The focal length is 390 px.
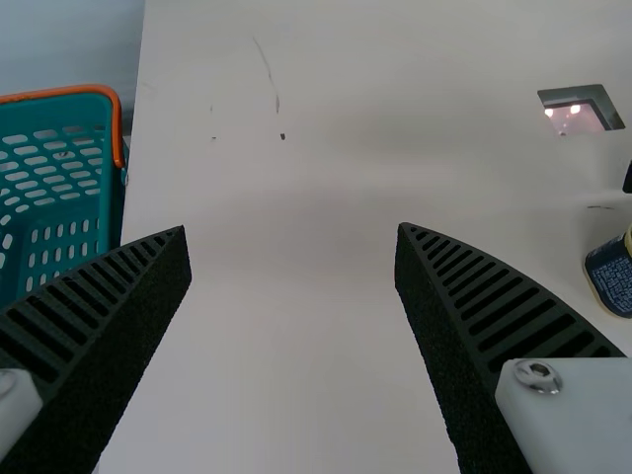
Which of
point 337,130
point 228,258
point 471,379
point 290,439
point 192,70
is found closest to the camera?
point 471,379

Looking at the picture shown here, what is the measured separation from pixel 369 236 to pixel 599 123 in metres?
0.23

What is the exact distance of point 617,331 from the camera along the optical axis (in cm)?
25.8

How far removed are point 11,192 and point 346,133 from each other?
1.475ft

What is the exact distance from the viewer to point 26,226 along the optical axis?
20.93 inches

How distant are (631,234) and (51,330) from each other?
0.29 meters

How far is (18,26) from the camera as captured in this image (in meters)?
0.48

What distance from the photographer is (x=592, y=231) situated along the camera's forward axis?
11.33 inches

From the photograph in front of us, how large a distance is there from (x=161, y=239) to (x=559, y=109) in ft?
1.18

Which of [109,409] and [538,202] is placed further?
[538,202]

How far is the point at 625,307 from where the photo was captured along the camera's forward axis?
0.809 feet

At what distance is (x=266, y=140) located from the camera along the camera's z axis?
12.71 inches

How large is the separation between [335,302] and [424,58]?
247 millimetres

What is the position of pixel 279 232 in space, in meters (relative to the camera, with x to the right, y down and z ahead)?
(-0.027, 0.001, 0.289)

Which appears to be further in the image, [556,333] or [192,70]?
[192,70]

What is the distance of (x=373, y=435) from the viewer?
9.25 inches

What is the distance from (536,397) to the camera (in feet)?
0.21

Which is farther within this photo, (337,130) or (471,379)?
(337,130)

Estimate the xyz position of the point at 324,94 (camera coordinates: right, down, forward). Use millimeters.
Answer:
(7, -122, 343)

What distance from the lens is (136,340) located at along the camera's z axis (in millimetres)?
97

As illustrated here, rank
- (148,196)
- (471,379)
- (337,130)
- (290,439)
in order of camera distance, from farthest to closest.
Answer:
1. (337,130)
2. (148,196)
3. (290,439)
4. (471,379)

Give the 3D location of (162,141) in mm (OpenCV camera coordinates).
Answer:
(-130, -75, 323)

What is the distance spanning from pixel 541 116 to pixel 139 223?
13.63 inches
